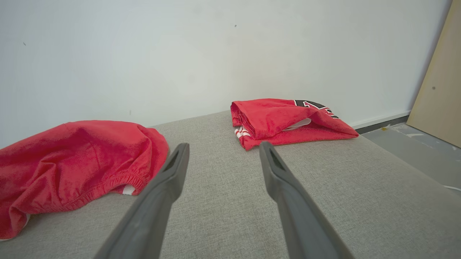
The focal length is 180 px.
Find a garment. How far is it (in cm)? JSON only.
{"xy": [90, 158], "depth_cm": 22.5}
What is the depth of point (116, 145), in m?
0.228
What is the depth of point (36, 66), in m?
0.443
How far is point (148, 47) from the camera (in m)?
0.485
